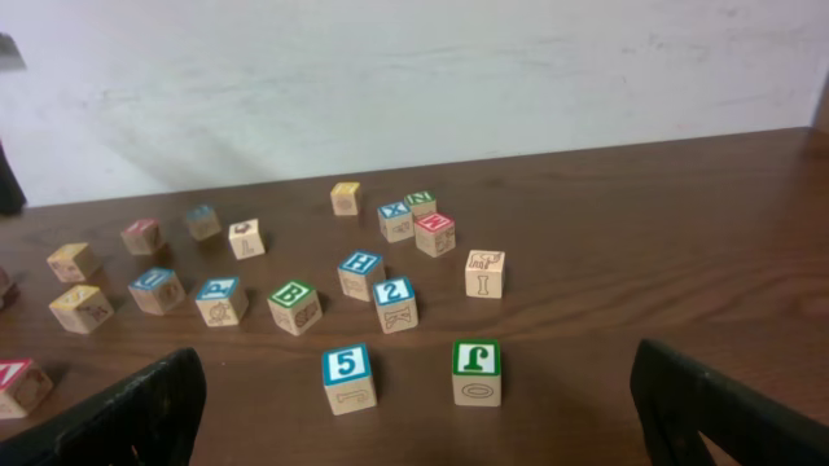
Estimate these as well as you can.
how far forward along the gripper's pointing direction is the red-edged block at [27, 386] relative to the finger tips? 15.7cm
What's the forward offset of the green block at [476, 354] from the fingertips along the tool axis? 14.3cm
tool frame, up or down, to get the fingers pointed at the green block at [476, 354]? down
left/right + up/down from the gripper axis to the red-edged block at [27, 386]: 28.2cm to the left, 15.9cm down
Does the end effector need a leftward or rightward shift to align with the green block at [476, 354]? right
